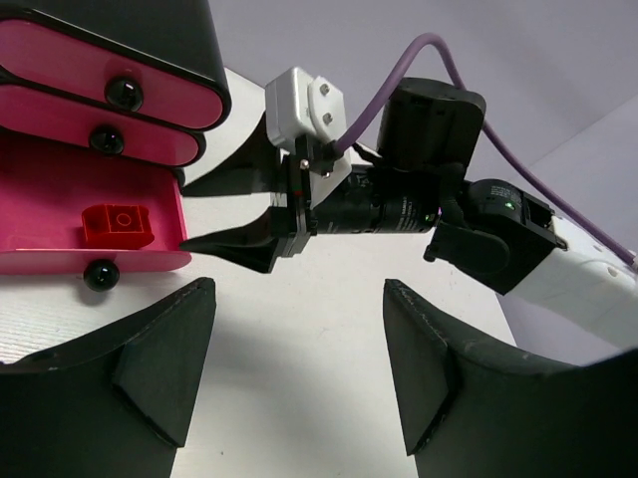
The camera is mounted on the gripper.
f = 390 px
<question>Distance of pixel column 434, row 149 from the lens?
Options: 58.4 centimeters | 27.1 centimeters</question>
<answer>27.1 centimeters</answer>
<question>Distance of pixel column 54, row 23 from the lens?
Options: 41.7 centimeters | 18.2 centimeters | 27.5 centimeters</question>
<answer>27.5 centimeters</answer>
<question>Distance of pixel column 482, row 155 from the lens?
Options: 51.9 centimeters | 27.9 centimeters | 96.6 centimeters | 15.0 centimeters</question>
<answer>96.6 centimeters</answer>
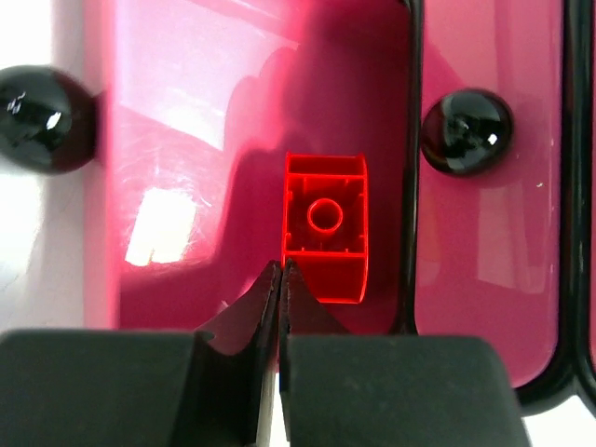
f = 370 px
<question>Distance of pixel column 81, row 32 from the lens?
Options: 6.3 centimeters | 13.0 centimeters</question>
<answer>13.0 centimeters</answer>
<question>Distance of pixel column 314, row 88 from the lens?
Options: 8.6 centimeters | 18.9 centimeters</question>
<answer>18.9 centimeters</answer>
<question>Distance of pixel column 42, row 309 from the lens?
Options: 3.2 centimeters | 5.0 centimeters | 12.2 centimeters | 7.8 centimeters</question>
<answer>12.2 centimeters</answer>
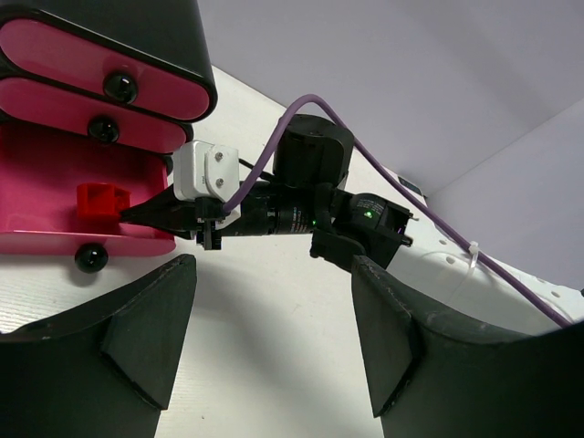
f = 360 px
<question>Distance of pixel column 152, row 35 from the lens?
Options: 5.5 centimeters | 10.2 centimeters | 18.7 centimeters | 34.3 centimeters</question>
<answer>34.3 centimeters</answer>
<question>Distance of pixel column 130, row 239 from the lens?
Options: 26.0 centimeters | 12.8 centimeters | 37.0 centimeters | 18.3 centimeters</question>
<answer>37.0 centimeters</answer>
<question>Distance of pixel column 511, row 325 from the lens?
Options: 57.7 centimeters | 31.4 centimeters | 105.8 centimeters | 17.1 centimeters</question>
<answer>31.4 centimeters</answer>
